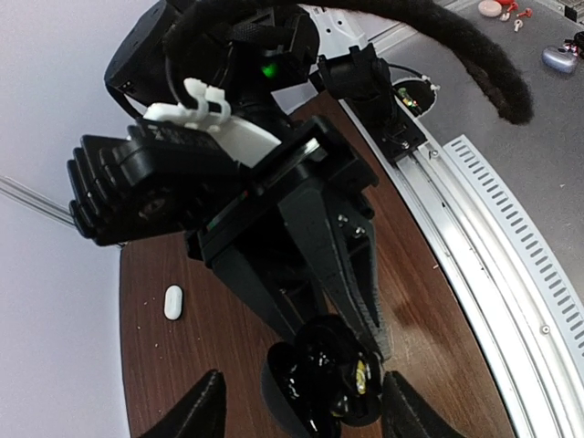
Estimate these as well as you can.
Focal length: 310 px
Operator: What is the distance between the camera and the spot at (x=145, y=348)?
[A] 7cm
[B] 57cm
[C] 29cm
[D] 15cm
Robot: B
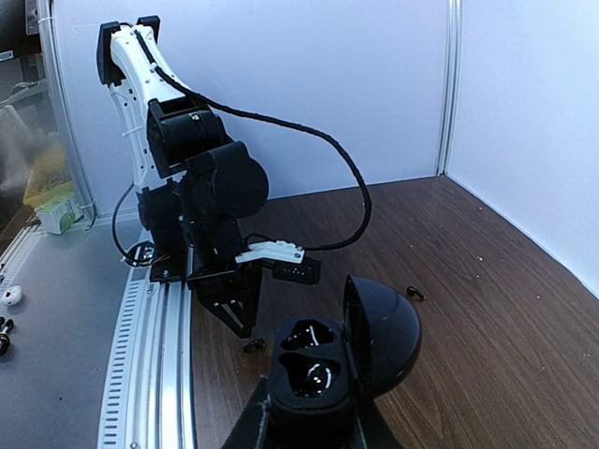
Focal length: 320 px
Operator: What is the distance between the camera and the spot at (x=66, y=337)?
[A] 25cm
[B] 40cm
[C] 64cm
[D] 15cm
Robot: B
